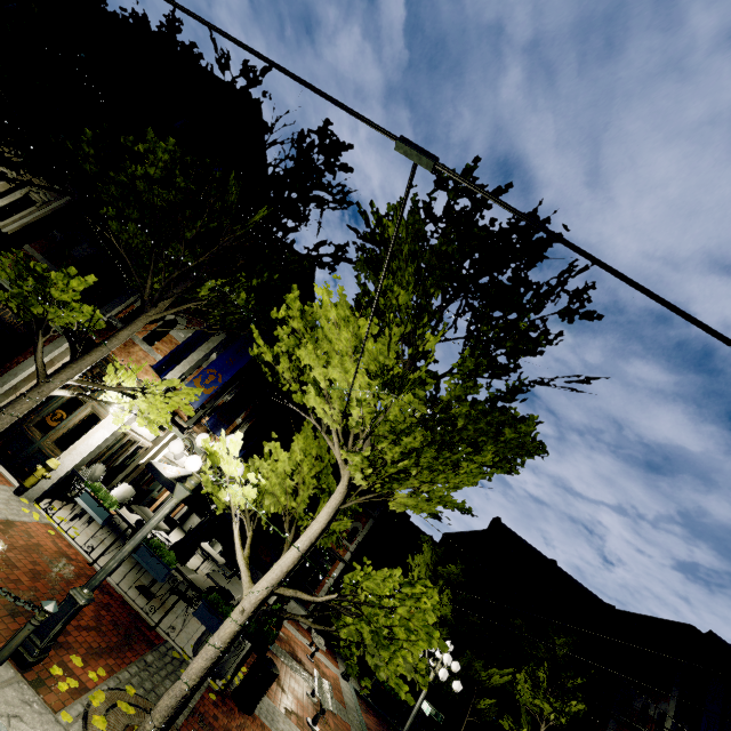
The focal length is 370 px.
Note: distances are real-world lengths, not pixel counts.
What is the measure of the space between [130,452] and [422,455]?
10.6 meters

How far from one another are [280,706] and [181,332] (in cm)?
1032

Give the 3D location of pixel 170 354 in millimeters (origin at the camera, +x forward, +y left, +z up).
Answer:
(9578, 5103, 284)

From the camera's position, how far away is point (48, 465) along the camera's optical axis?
852 cm

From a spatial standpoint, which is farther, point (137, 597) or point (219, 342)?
point (219, 342)

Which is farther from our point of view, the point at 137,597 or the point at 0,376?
the point at 0,376

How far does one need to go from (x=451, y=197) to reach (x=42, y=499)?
11130 millimetres

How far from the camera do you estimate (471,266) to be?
22.0ft

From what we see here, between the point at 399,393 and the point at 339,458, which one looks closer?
the point at 399,393

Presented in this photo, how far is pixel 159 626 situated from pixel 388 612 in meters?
5.87

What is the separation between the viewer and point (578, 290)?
5746 millimetres

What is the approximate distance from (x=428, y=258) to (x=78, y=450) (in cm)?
954

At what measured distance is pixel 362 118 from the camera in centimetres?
203

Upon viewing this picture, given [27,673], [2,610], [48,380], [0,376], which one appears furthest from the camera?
[0,376]

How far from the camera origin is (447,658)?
9.84 metres

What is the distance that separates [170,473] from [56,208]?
931 cm

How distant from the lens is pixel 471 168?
6168mm

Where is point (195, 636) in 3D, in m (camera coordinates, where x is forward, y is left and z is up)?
(8.94, 4.15, -6.63)

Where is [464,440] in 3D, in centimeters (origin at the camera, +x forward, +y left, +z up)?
(596, -161, -122)

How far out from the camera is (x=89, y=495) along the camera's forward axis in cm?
845

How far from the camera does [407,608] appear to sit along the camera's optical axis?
4.90m

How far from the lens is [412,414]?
578cm

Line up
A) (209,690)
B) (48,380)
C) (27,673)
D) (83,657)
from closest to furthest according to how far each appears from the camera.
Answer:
(27,673)
(83,657)
(48,380)
(209,690)
